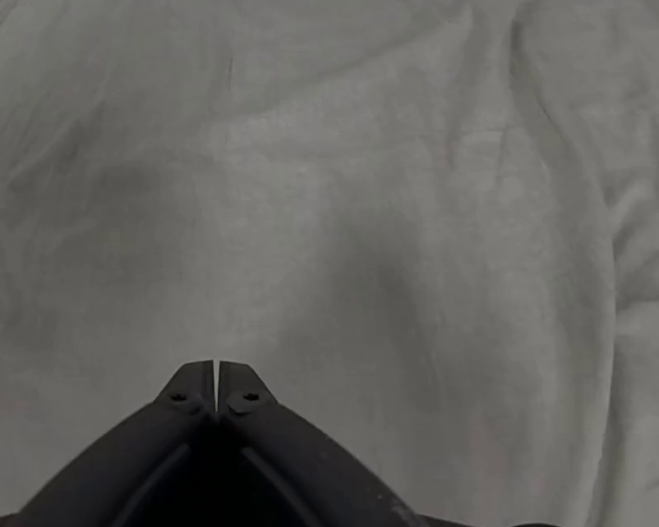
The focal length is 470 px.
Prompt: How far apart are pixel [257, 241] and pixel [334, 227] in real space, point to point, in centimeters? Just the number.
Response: 4.4

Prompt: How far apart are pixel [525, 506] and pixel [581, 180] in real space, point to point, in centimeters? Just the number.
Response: 19.2

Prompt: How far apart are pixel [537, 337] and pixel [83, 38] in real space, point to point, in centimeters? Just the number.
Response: 46.3

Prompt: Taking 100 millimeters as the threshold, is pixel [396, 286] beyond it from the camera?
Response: yes

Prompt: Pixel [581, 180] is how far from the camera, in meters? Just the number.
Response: 0.275

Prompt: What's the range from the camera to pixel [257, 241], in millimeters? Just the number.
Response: 261

